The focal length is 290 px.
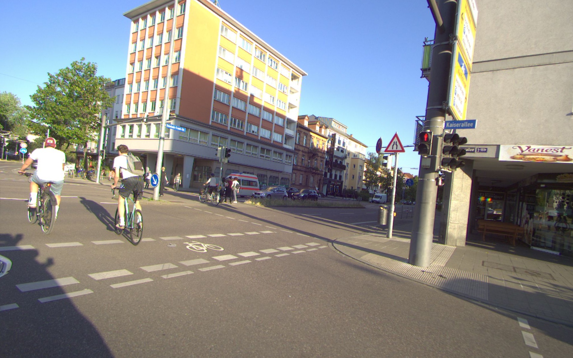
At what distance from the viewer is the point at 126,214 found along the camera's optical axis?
602 cm

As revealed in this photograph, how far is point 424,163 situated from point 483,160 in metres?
5.18

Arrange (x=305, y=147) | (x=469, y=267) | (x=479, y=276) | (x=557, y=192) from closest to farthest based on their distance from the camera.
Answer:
(x=479, y=276), (x=469, y=267), (x=557, y=192), (x=305, y=147)

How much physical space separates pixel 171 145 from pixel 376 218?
970 inches

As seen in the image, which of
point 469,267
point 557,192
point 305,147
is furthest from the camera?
point 305,147

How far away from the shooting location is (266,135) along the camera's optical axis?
4929cm

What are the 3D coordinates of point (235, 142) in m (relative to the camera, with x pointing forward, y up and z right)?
(43.26, 6.26, -7.63)

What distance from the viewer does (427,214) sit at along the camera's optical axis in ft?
23.4

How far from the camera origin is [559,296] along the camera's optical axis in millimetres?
5833

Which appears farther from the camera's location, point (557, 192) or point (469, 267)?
point (557, 192)

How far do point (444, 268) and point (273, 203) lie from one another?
14.5 m

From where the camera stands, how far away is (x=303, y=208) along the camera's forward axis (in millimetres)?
23040

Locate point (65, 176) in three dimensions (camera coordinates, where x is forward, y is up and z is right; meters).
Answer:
(5.89, 0.20, -4.44)

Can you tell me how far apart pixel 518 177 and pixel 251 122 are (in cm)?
3683

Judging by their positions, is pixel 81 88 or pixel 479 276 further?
pixel 81 88

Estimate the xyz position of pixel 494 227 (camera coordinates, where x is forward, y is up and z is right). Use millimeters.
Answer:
(12908, -1721, 9055)

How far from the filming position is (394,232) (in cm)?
1398

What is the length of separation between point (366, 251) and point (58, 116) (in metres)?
41.0

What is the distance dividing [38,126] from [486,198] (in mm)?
57052

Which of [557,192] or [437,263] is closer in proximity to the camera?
[437,263]

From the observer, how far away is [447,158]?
6.74 m

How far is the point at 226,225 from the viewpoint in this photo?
1001cm

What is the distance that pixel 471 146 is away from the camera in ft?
33.5
